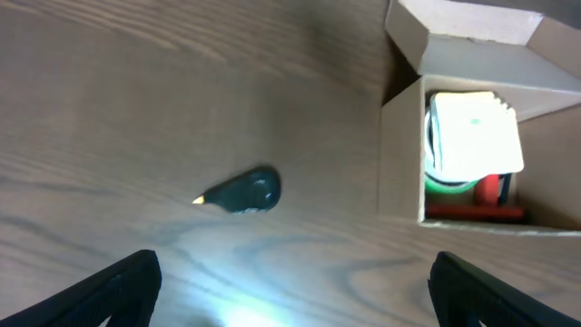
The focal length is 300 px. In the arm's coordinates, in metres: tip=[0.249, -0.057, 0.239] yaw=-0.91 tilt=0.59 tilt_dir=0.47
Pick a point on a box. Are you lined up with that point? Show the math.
Box: pixel (517, 66)
Spot straight below the gripper: (264, 220)
Gap right in the picture: about 0.272 m
Gap up in the picture: about 0.170 m
Picture right, in the arm's axes = (cos(yaw), sin(yaw)) = (cos(-0.91), sin(-0.91)) = (0.614, -0.790)
Picture up, in the arm's axes = (-sin(yaw), cos(yaw)) = (0.790, 0.614)
Move = gap right * picture right + gap up * picture up = 0.272 * (0.614, -0.790) + 0.170 * (0.790, 0.614) = (0.301, -0.111) m
Goal = tip + move = (0.249, -0.057) + (0.301, -0.111) = (0.550, -0.168) m
Length of the move = sqrt(0.301^2 + (-0.111)^2) = 0.321 m
Lined up (within 0.02 m)? 0.321 >= 0.02, so no
